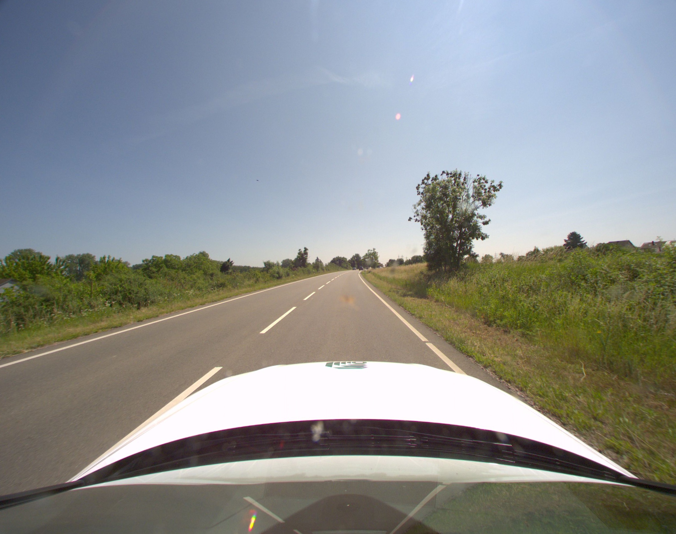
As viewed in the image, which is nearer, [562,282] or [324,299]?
[562,282]

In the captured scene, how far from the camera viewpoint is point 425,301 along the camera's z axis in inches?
434

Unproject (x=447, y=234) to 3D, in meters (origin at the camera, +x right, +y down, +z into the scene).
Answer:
(6.97, -2.07, 16.84)

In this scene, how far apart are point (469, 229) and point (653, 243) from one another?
10.7 meters

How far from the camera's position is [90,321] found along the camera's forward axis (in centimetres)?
783

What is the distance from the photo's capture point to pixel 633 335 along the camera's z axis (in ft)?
13.2

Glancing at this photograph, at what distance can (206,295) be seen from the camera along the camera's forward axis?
14.2m

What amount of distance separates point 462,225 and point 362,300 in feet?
35.0

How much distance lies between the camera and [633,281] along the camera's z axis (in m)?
5.17

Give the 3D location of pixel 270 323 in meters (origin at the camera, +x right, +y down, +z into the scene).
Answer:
(-1.93, 1.55, 6.79)

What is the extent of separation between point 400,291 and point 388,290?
957 millimetres

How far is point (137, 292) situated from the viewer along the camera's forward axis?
37.5ft

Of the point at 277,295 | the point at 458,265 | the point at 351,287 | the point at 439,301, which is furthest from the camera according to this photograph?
the point at 351,287

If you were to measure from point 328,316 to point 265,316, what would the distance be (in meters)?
1.96

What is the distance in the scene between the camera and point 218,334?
5.68 metres

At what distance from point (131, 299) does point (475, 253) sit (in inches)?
717

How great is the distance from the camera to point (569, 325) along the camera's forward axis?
4.89 metres

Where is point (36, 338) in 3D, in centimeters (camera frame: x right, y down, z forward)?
(-700, 165, 578)

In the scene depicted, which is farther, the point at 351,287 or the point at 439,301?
the point at 351,287

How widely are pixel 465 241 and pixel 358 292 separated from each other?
26.9 ft

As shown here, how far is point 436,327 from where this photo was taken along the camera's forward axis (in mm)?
6179

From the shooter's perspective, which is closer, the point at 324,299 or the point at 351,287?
the point at 324,299

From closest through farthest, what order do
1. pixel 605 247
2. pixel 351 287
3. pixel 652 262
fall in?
pixel 652 262, pixel 605 247, pixel 351 287
